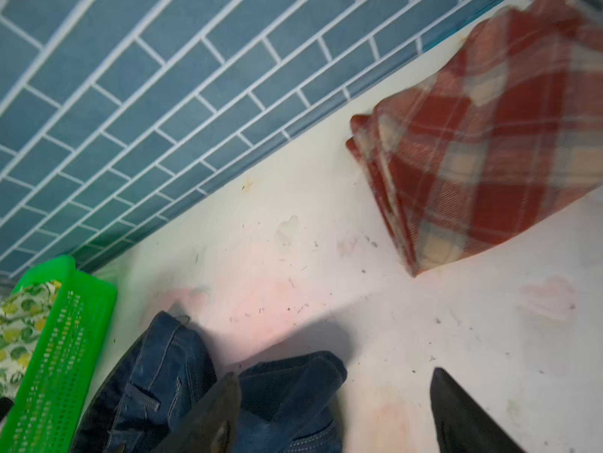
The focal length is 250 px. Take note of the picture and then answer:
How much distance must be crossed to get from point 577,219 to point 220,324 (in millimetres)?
428

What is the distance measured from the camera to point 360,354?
10.11 inches

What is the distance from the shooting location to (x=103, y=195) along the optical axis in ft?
1.76

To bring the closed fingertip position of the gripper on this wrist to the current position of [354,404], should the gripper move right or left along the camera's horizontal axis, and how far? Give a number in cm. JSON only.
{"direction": "right", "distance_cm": 4.3}

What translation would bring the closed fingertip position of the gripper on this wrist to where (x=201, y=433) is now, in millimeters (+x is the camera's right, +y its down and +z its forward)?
(-37, -1, -20)

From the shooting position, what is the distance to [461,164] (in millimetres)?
245

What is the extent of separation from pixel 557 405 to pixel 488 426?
19.6cm

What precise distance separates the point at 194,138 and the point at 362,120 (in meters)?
0.29

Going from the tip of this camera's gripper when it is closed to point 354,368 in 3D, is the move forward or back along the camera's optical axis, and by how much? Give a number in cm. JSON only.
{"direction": "forward", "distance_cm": 16.3}

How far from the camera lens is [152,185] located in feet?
1.75

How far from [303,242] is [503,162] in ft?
0.78

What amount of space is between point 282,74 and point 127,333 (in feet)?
1.65

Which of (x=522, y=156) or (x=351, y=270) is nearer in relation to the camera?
(x=522, y=156)

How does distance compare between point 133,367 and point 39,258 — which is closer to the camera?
point 133,367

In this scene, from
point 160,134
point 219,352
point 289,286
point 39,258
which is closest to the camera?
point 289,286

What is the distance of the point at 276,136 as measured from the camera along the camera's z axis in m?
0.48

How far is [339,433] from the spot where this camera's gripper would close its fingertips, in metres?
0.20

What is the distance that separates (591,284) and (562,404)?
0.09 m

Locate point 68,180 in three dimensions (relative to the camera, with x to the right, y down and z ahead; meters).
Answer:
(-0.401, -0.074, 0.498)

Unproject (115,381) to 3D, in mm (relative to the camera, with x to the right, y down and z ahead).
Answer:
(-274, 216, 407)

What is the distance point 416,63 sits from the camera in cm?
35.8

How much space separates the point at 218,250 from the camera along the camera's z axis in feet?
1.47

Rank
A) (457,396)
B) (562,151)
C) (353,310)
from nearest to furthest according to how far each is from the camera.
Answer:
(457,396), (562,151), (353,310)

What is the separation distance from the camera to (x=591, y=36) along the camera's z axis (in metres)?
0.21

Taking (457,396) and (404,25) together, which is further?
(404,25)

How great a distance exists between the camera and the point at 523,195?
0.644ft

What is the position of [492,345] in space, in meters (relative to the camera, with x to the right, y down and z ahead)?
(0.165, 0.096, 0.198)
